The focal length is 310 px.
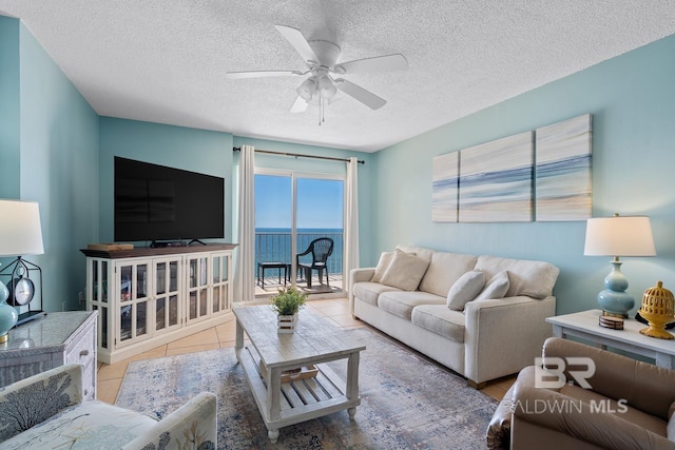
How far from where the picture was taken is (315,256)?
5484mm

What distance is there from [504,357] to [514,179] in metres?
1.66

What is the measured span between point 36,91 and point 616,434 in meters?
3.62

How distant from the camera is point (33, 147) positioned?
215 centimetres

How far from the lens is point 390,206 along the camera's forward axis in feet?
16.6

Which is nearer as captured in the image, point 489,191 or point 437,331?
point 437,331

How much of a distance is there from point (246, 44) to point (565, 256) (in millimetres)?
3076

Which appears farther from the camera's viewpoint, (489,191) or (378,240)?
(378,240)

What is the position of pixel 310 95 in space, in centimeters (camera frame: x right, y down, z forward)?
(-20, -96, 229)

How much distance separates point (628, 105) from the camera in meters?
2.29

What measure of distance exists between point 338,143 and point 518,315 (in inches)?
139

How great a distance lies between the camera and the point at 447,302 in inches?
113

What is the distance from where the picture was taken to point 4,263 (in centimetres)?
194

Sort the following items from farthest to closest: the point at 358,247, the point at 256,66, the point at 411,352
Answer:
1. the point at 358,247
2. the point at 411,352
3. the point at 256,66

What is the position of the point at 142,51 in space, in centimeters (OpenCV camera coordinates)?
(-146, -131, 232)

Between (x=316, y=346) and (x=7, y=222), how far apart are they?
168cm

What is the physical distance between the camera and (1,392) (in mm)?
1083

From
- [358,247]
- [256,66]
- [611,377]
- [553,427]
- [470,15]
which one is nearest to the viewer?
[553,427]

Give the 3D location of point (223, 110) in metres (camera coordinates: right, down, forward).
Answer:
(-1.29, -1.30, 3.49)

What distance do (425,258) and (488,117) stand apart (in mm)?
1759

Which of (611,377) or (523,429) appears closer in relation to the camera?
(523,429)

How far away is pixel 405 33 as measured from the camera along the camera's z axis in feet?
6.74

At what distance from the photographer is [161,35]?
212 cm
